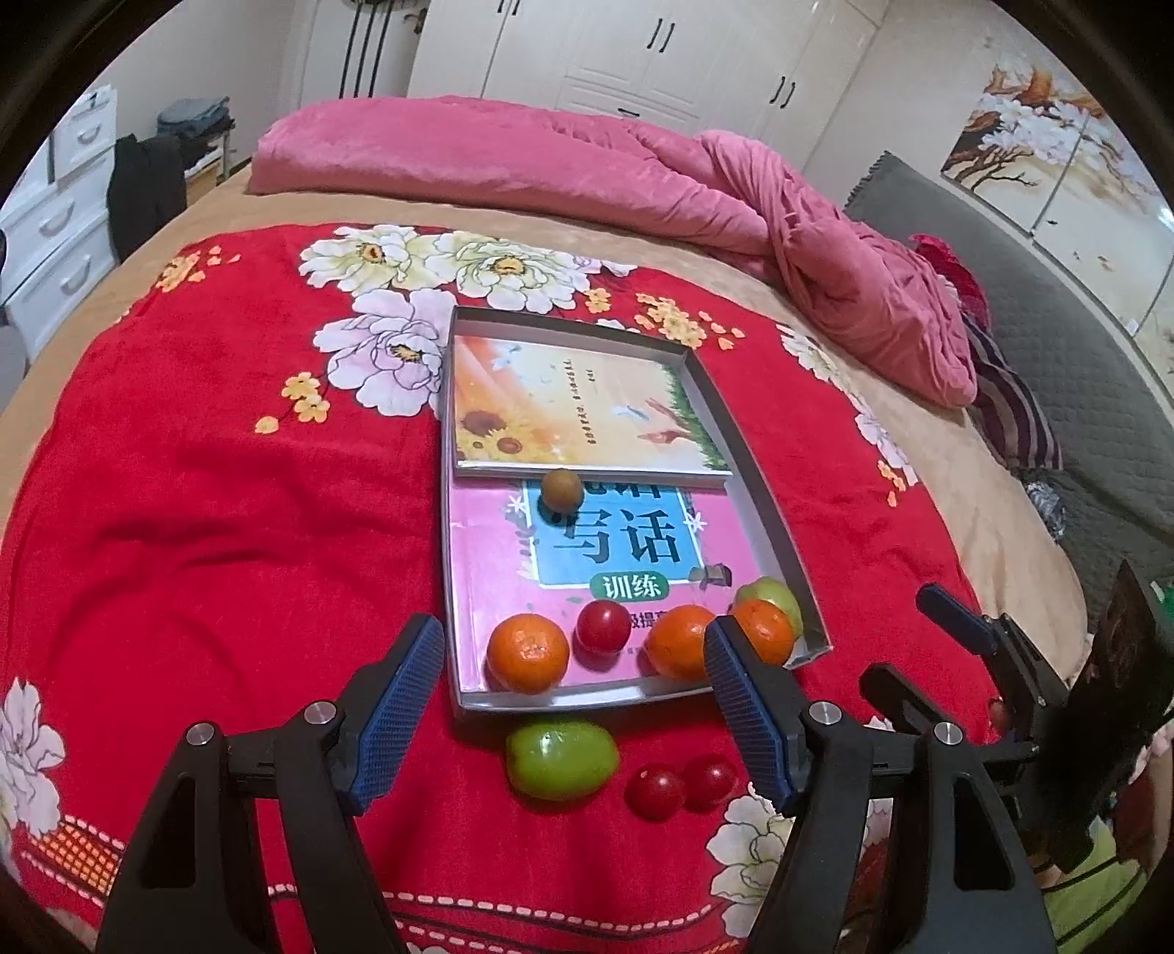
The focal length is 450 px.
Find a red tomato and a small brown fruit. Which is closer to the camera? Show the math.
Red tomato: pixel (602, 624), depth: about 21.8 cm
Small brown fruit: pixel (560, 489), depth: about 26.5 cm
Comparison: 21.8 < 26.5
Closer to the camera: red tomato
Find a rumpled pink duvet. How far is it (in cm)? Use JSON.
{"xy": [660, 183], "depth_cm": 62.7}
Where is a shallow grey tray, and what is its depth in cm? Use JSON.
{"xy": [752, 488], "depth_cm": 32.8}
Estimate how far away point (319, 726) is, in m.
0.068
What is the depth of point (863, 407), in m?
0.512
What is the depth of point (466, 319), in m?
0.339
